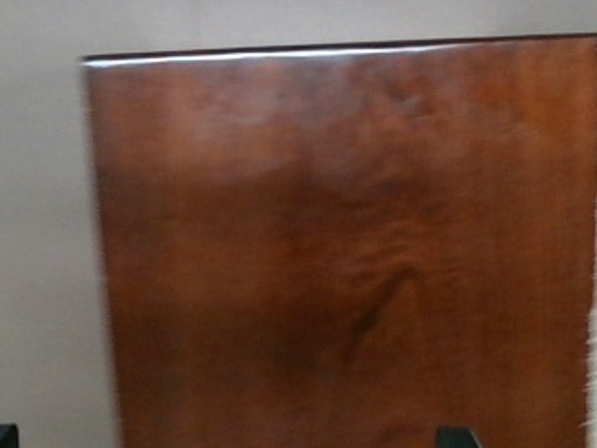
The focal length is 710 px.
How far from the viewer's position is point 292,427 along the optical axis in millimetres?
384

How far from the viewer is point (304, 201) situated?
35.3 cm

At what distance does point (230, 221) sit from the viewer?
35.4 cm

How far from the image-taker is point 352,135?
34.6cm

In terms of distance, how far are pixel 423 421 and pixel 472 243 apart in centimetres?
10.1

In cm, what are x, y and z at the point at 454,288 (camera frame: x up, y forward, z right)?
(-3.3, 36.8, 8.0)

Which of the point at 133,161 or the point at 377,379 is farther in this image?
the point at 377,379

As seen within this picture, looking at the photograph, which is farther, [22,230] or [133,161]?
[22,230]

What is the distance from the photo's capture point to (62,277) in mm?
573

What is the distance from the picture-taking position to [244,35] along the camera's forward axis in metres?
0.531

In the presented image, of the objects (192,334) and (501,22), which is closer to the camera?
(192,334)

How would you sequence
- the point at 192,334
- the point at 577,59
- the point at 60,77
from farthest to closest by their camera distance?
the point at 60,77 → the point at 192,334 → the point at 577,59

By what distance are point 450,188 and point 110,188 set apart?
0.169 meters

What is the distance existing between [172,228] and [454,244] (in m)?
0.143

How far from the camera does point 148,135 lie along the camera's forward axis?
1.121 ft

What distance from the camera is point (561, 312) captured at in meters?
0.373

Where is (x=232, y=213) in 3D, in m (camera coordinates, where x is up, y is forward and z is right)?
(0.005, 0.353, -0.033)

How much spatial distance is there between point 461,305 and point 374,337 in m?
0.048

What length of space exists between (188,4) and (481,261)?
0.301 meters

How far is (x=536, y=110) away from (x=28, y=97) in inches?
14.94

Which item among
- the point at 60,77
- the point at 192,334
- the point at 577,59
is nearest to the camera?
the point at 577,59

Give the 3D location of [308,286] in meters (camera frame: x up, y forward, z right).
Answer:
(-0.032, 0.365, 0.005)

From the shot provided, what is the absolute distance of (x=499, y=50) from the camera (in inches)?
13.32
